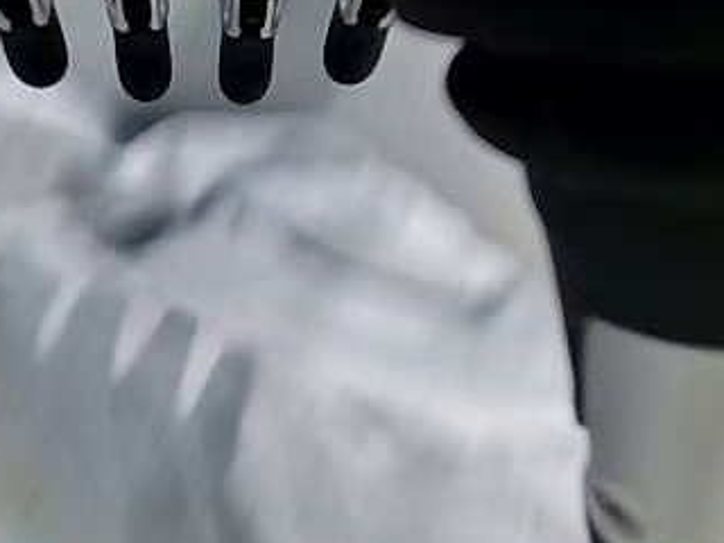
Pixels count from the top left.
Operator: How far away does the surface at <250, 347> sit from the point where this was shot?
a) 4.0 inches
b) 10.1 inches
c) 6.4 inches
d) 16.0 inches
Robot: b) 10.1 inches
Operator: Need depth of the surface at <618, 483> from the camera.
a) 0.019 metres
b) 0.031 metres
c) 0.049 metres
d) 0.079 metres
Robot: d) 0.079 metres
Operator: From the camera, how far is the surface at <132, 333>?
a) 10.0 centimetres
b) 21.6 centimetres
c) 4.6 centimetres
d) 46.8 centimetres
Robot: b) 21.6 centimetres
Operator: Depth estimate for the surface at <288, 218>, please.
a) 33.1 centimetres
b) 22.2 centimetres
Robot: a) 33.1 centimetres
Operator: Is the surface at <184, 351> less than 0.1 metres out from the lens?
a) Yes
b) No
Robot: b) No
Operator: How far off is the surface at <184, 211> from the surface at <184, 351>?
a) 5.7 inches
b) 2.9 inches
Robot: b) 2.9 inches
